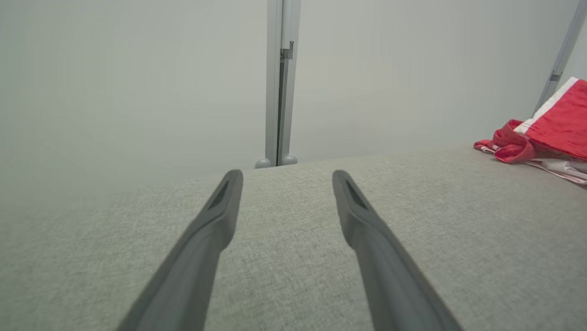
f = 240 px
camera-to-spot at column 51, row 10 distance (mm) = 328
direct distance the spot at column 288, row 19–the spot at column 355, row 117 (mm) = 294
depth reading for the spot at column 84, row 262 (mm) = 154
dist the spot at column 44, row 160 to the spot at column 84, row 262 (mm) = 413
